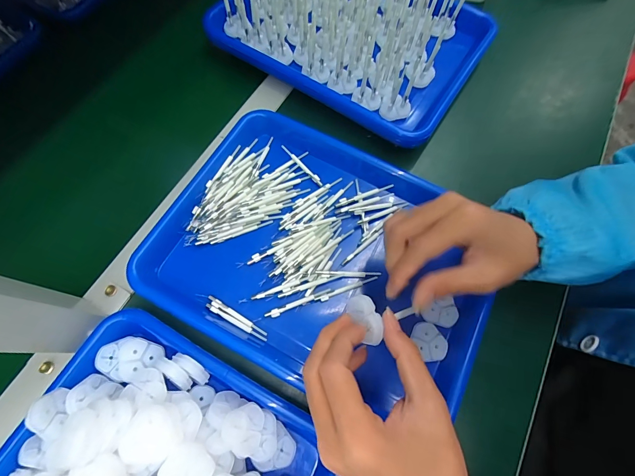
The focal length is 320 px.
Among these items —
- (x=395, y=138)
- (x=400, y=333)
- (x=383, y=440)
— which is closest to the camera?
(x=383, y=440)

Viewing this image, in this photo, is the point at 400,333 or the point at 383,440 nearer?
the point at 383,440

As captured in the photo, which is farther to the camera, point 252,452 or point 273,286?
point 273,286

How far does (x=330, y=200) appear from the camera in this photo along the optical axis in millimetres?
362

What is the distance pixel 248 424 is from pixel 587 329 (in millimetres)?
360

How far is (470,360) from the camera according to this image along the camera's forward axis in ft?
0.992

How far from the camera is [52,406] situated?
0.250 metres

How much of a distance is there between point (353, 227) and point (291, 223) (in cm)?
6.9

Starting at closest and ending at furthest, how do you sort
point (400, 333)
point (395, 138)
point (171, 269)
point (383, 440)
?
1. point (383, 440)
2. point (400, 333)
3. point (171, 269)
4. point (395, 138)

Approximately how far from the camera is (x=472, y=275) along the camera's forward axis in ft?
0.759

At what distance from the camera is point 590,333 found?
13.28 inches

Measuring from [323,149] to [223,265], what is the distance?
17.7cm

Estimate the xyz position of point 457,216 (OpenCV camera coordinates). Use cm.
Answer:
(9.8, -1.5, 22.4)

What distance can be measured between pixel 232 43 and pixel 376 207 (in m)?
0.282

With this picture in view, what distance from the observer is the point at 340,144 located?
364 millimetres

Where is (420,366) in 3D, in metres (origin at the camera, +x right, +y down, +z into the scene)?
(0.067, 0.083, 0.206)

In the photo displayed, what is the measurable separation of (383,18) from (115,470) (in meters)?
0.565

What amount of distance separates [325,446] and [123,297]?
0.833ft

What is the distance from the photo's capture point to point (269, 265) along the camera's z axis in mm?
329

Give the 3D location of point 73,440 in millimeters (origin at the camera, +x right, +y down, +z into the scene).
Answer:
(-175, 145, 227)

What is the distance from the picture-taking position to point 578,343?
34.6cm

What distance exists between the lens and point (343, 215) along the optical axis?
35.6cm

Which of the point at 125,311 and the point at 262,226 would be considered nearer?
the point at 125,311
